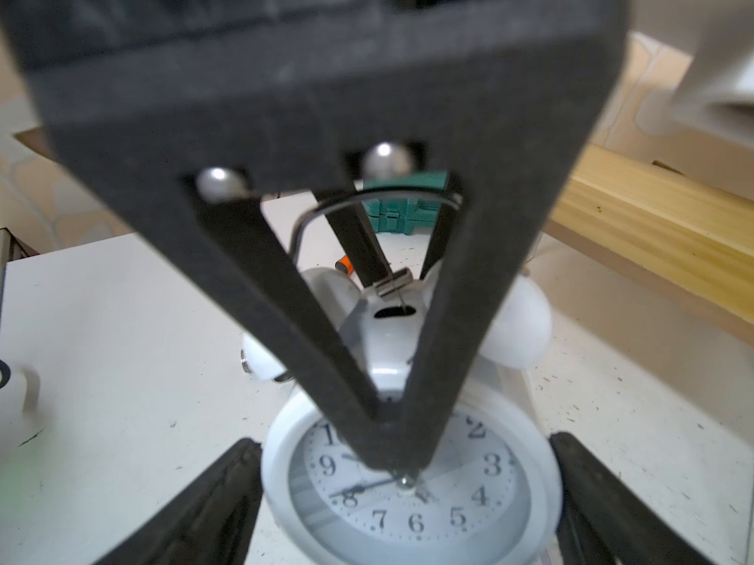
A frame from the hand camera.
Q: Please estimate the fingertips' distance from the dial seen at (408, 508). I need it in centimeters.
A: 1.6
